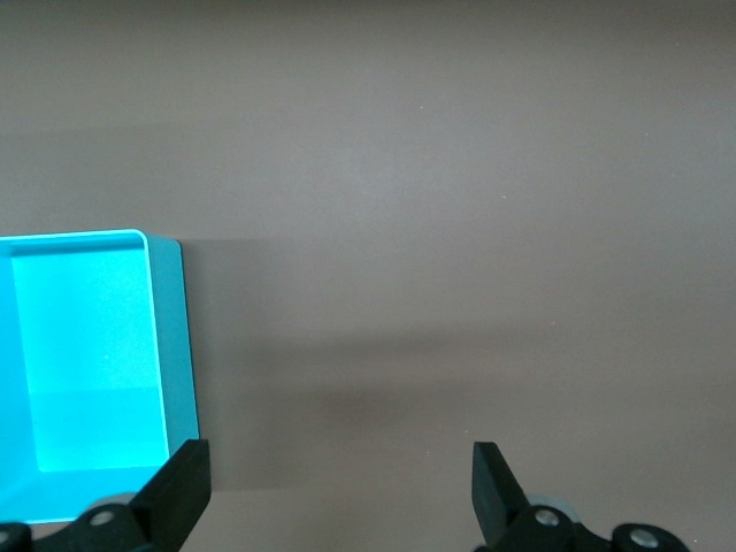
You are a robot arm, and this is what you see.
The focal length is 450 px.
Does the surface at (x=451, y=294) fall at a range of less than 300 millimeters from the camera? No
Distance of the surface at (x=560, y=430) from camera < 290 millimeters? No
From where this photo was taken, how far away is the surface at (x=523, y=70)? Around 538 millimeters
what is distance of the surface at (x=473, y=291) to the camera Around 566 millimeters
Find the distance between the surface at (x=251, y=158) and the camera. Around 554 millimeters
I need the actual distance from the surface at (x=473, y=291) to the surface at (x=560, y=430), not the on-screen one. Around 219 millimeters
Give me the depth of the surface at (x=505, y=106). Around 543 millimeters
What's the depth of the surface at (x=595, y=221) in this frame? Around 554 millimeters
